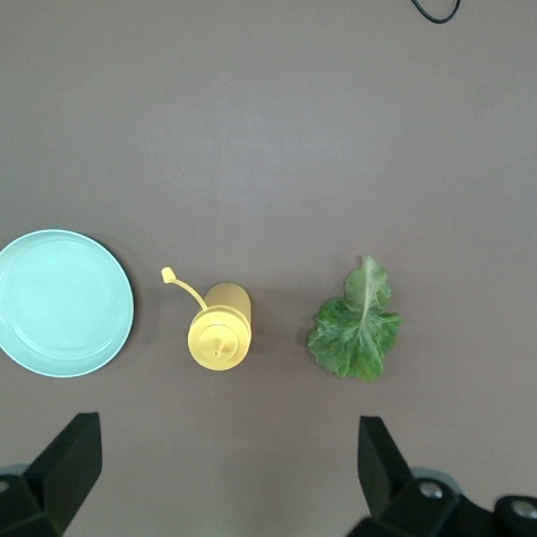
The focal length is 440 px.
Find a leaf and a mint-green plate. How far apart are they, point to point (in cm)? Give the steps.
Leaf: pixel (352, 335), depth ≈ 57.2 cm
Mint-green plate: pixel (58, 292), depth ≈ 58.7 cm
Gap in the image plane ≈ 39.6 cm
Depth gap = 58.7 − 57.2 = 1.5 cm
Distance = √(gap in the image plane² + depth gap²) = √(39.6² + 1.5²) = 39.6 cm
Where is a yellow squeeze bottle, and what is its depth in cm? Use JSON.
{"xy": [219, 335], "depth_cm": 42.3}
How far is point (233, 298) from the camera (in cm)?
52.5
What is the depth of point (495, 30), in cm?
54.4
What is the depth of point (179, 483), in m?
0.633
